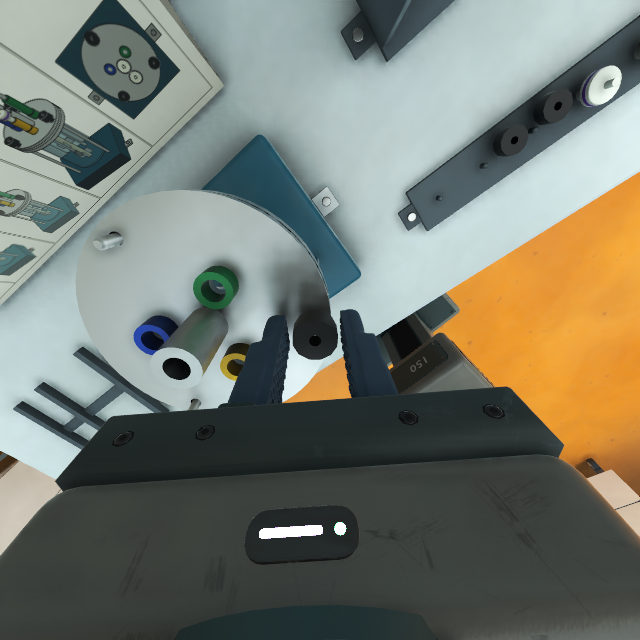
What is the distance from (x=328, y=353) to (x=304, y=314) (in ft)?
0.083

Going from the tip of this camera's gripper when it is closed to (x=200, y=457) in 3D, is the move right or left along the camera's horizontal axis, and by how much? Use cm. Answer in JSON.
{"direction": "left", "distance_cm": 2.4}

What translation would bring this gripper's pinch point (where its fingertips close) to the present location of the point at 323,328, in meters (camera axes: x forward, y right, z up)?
(-0.018, 0.005, 0.000)

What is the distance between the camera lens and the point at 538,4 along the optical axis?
238 mm

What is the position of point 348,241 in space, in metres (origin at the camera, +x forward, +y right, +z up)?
(0.326, 0.033, 0.092)

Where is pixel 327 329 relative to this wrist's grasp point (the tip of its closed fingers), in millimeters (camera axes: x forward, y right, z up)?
(-17, 7, -1)

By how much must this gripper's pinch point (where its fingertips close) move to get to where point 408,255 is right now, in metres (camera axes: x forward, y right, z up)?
(0.170, 0.109, 0.082)

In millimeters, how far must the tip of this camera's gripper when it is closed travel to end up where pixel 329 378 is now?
1417

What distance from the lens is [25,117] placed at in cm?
20.3

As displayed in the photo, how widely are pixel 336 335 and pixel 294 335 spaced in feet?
0.073

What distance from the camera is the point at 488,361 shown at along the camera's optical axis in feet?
4.945

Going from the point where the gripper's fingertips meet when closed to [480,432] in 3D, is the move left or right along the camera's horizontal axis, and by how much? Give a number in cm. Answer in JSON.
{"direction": "right", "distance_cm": 4.0}

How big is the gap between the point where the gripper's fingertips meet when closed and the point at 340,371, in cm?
139.2

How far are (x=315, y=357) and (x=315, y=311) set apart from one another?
0.025 meters

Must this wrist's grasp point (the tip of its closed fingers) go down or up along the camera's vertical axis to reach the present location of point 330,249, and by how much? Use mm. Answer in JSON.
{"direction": "up", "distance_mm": 79}

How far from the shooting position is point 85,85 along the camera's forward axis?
20.5cm

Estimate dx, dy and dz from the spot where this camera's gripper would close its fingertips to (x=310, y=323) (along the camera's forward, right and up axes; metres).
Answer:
(-0.019, -0.002, 0.003)

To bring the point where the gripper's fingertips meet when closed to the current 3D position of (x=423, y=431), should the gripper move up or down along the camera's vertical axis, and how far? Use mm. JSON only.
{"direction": "down", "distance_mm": 21}

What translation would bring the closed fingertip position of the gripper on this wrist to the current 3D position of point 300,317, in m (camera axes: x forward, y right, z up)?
(-0.010, -0.007, 0.006)

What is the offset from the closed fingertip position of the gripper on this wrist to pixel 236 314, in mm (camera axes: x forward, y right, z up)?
(4, -47, 8)
